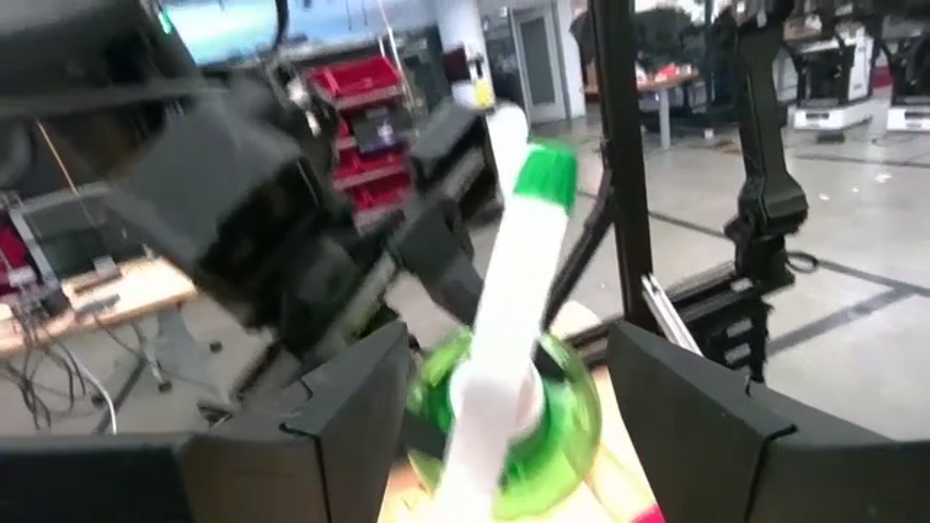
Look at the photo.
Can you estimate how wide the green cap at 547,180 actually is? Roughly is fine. Something like 13 millimetres.
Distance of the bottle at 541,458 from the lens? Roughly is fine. It's about 163 millimetres away.
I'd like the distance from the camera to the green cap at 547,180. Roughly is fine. 107 millimetres.
